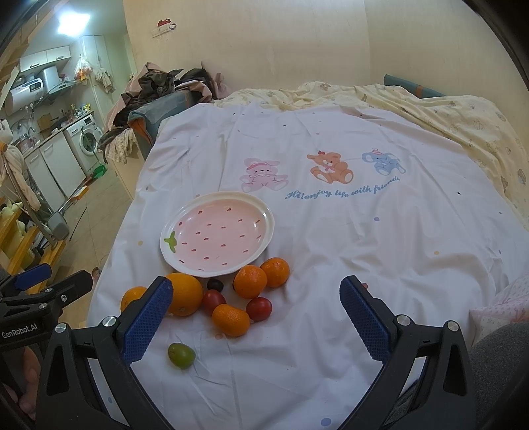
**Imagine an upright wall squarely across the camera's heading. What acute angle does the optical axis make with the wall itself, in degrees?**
47 deg

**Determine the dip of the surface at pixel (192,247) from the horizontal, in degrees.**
10 deg

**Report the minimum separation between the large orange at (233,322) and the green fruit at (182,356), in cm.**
4.2 centimetres

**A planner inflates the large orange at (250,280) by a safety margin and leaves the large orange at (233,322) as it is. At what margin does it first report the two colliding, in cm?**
1.9 centimetres

